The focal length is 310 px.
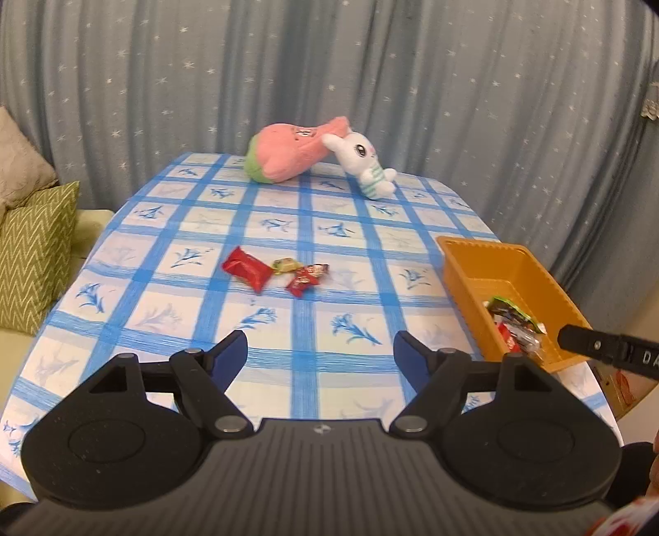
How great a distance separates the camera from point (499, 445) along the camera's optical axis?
0.154ft

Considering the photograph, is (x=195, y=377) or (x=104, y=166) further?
(x=104, y=166)

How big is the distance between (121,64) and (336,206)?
0.756 metres

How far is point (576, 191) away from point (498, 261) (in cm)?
85.2

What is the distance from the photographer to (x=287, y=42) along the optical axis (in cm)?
69.2

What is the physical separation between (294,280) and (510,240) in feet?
3.631

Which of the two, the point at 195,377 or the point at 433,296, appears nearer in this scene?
the point at 195,377

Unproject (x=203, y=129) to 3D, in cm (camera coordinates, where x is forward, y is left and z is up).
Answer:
(78.2, 33.8, 37.8)

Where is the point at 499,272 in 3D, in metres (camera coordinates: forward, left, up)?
(0.483, -0.318, -0.020)

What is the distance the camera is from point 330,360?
1.056 feet

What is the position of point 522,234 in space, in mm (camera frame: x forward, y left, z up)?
(1082, -834, 110)

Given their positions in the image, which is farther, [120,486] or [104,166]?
[104,166]

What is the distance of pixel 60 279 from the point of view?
661mm

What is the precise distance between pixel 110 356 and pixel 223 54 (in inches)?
30.08

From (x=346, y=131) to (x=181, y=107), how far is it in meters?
0.499

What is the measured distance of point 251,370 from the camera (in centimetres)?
29.6

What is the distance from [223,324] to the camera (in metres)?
0.338

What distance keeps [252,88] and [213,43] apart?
6.88 inches

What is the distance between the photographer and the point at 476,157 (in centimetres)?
87.8

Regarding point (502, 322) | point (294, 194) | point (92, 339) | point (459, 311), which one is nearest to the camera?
point (92, 339)

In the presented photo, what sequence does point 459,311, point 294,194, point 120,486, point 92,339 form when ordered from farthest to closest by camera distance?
point 294,194 > point 459,311 > point 92,339 > point 120,486

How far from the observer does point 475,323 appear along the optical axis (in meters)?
0.358

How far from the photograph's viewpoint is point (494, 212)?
1.079m
